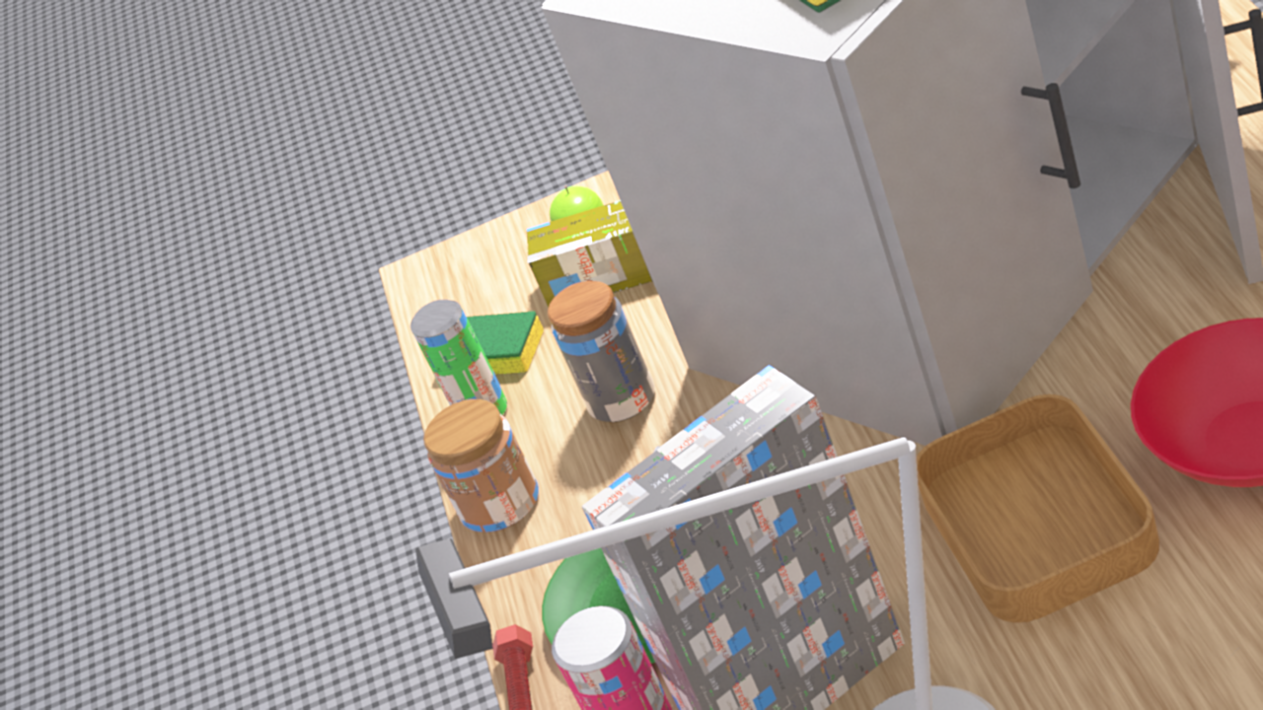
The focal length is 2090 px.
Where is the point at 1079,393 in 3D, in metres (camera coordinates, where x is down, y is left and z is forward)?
(0.034, -0.394, 1.830)

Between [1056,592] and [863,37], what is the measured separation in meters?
0.462

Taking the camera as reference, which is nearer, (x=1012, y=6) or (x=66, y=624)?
(x=1012, y=6)

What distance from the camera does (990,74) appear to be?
1707 mm

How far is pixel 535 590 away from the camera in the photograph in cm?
186.5

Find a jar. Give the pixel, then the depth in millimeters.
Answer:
(481, 465), 1881 millimeters

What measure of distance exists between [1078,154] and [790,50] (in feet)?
1.875

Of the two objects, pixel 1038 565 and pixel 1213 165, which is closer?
pixel 1038 565

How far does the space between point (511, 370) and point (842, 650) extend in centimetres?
58.3

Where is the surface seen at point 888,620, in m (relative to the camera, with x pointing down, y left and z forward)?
(0.212, -0.205, 1.660)

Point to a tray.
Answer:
(1036, 508)

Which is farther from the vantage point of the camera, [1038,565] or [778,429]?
[1038,565]

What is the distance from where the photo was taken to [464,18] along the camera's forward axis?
415.5cm

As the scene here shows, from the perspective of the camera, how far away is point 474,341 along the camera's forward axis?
2.004 meters

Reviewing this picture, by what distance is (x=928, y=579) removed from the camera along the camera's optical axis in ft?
5.666

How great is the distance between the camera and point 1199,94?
6.198ft

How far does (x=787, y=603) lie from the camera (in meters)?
1.583

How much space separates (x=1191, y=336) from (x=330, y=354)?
6.393 feet

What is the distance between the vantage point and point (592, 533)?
4.429 ft
